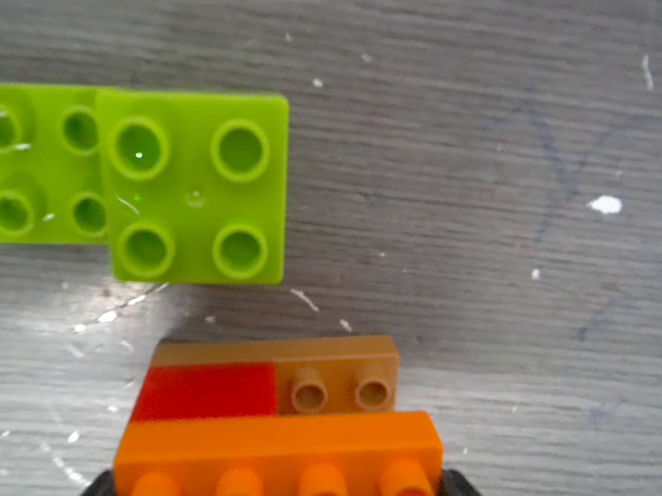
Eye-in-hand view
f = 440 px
Holding the camera still, in which sideways direction must the lime green brick at pixel (191, 151) be moved to be centred in the image?

right

Is the lime green brick at pixel (191, 151) too wide to fit in a gripper that opens to 6 cm?

No.

